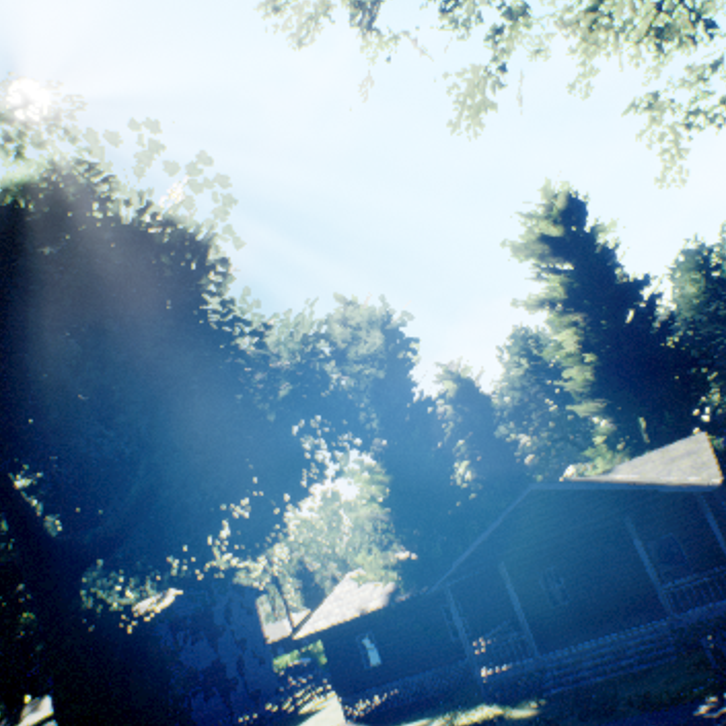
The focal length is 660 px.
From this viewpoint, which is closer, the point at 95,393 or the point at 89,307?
the point at 89,307

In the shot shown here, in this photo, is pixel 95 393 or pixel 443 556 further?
pixel 443 556

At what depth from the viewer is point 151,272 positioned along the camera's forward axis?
81.7ft

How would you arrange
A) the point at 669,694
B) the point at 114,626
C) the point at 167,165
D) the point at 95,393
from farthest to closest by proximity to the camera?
the point at 167,165, the point at 95,393, the point at 114,626, the point at 669,694

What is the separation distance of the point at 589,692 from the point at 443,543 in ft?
47.3

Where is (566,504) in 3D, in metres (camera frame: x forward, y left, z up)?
(23.78, -7.45, -5.16)

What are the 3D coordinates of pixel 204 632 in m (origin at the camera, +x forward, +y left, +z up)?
(45.14, 10.54, -18.06)

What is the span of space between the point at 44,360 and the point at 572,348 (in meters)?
29.4

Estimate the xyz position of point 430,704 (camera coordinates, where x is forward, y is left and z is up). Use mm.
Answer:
(28694, -2986, -14736)

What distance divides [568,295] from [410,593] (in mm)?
21203

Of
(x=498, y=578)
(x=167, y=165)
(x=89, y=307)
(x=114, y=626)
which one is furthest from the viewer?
(x=167, y=165)

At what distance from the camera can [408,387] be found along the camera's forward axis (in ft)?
118

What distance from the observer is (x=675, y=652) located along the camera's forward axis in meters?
21.5

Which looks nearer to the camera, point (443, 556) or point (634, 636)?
point (634, 636)

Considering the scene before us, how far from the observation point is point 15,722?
49340 millimetres

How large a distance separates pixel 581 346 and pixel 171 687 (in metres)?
28.0

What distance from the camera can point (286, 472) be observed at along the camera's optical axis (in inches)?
1330

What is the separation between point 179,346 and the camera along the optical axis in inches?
994

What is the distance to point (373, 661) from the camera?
36564 mm

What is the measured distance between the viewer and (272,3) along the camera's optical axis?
10493mm

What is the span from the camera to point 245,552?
3282 cm

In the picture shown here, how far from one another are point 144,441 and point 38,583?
7.47 m

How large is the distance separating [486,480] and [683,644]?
787 inches
